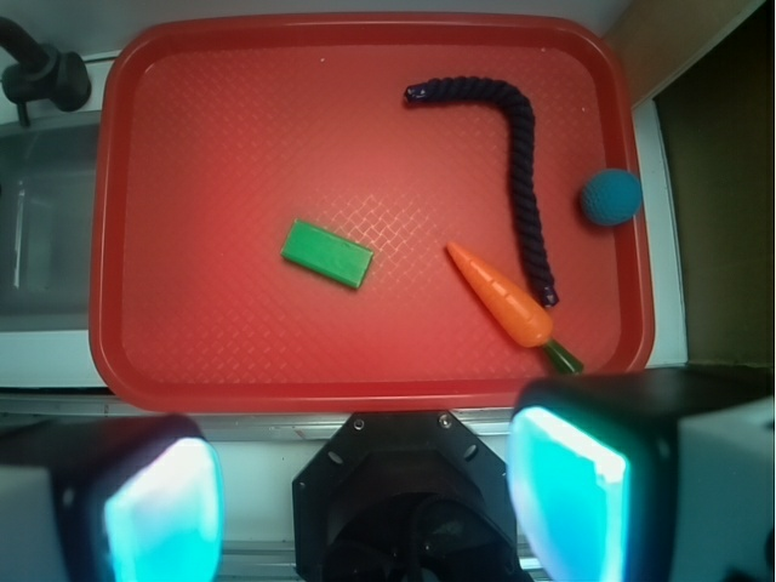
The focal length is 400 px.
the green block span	6.1 centimetres
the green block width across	3.0 centimetres
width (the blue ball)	4.2 centimetres
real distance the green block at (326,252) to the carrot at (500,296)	12.8 centimetres
